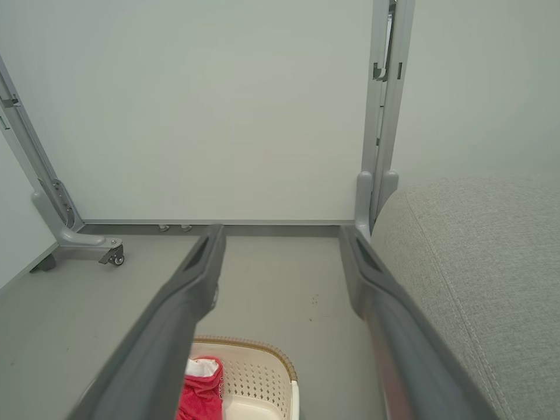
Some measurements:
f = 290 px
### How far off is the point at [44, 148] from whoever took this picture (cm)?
84.5 cm

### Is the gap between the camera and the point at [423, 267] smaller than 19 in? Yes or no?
yes

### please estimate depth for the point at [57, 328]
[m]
0.694 m

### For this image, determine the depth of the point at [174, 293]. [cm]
7.9 cm

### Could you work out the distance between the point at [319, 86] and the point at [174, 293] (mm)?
693 mm

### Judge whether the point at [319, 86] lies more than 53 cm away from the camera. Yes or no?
yes

